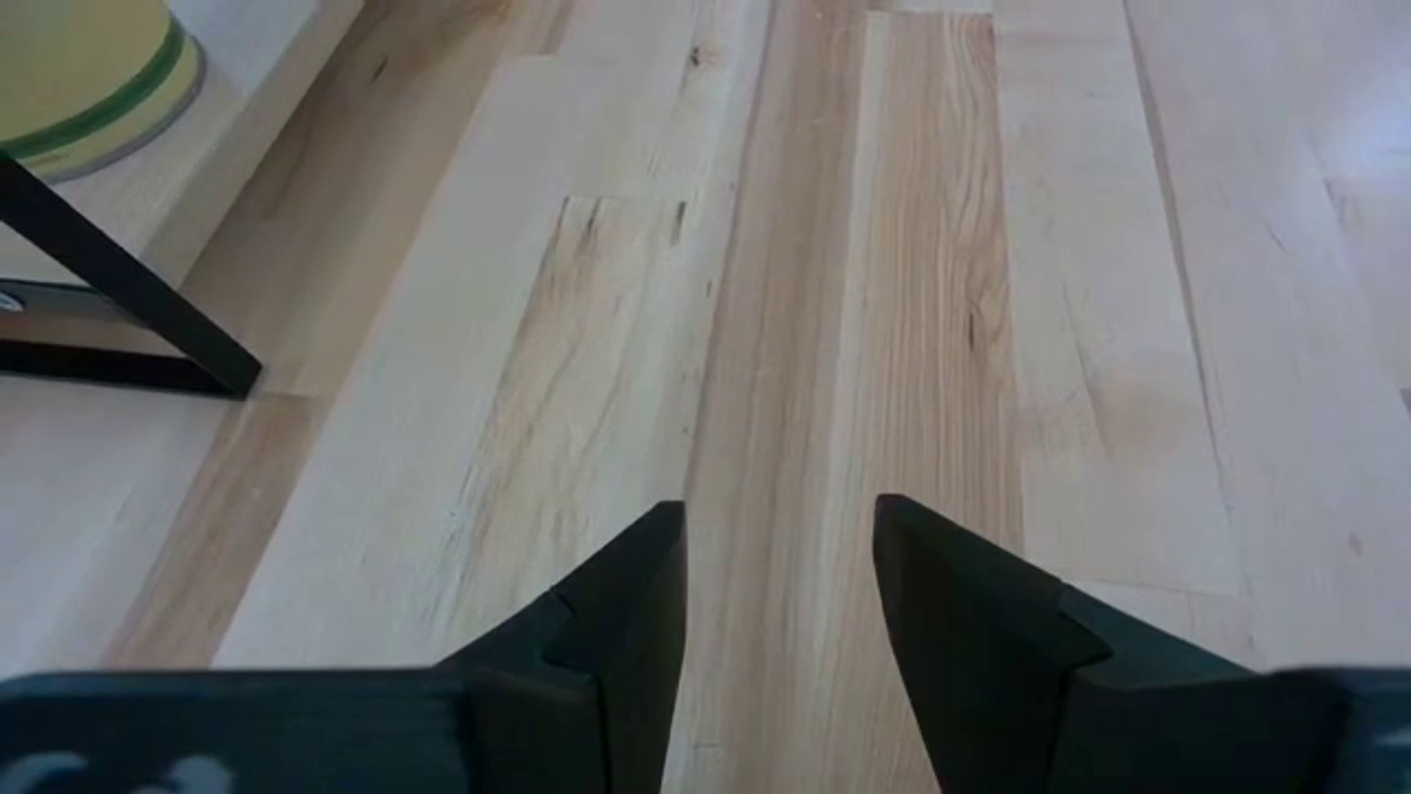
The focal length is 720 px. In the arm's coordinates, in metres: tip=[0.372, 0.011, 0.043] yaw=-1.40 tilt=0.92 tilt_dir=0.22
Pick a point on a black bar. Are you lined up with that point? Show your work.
Black bar: pixel (51, 223)
Going straight down, the gripper lands at: (777, 623)
Offset right in the picture: about -0.140 m
Offset up in the picture: about 0.063 m
Picture right, in the arm's axes = (cos(yaw), sin(yaw)) = (cos(-1.40), sin(-1.40)) = (0.170, -0.985)
Picture up, in the arm's axes = (-sin(yaw), cos(yaw)) = (0.985, 0.170)
Move = offset right * picture right + offset up * picture up = -0.140 * (0.170, -0.985) + 0.063 * (0.985, 0.170) = (0.038, 0.149) m
Goal = tip + move = (0.372, 0.011) + (0.038, 0.149) = (0.410, 0.160) m
Distance to move = sqrt(0.038^2 + 0.149^2) = 0.154 m
Lined up (within 0.02 m)? 0.154 >= 0.02, so no
